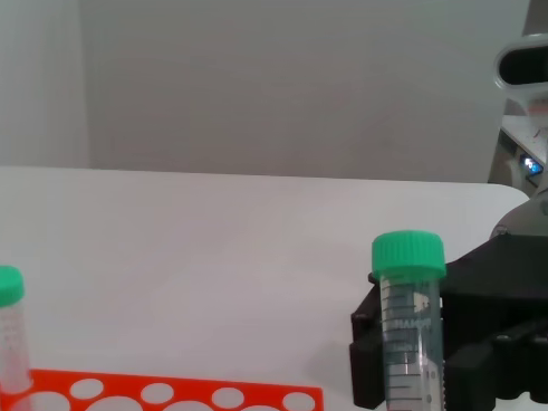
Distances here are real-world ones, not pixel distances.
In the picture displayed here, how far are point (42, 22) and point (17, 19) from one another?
3.20 inches

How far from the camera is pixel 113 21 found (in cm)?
109.4

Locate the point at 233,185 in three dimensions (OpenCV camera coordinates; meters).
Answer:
(-0.045, -0.022, 0.767)

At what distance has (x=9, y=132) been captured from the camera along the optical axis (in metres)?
0.862

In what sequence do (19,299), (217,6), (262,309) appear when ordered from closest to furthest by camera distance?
(19,299)
(262,309)
(217,6)

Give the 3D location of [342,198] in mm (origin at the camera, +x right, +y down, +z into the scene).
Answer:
(75, -8, 750)

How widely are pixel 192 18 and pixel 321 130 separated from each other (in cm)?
28.1

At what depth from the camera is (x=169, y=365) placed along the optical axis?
487 mm

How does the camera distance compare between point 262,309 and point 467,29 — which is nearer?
point 262,309

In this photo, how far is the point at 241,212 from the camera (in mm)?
710

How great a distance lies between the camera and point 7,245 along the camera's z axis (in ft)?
2.048

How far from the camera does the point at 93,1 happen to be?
42.59 inches

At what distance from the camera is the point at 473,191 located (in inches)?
30.75

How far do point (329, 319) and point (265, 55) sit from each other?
2.167ft

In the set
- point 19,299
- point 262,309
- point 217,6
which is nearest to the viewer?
point 19,299

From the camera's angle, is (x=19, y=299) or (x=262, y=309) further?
(x=262, y=309)

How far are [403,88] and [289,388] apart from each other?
2.849ft

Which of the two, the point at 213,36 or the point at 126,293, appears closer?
the point at 126,293

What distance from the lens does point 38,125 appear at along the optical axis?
951 millimetres

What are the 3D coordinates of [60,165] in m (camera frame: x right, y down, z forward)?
(-0.330, -0.061, 1.051)

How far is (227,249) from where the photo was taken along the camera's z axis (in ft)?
2.098

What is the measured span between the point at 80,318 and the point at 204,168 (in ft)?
2.254

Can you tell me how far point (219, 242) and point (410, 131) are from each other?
2.019 feet
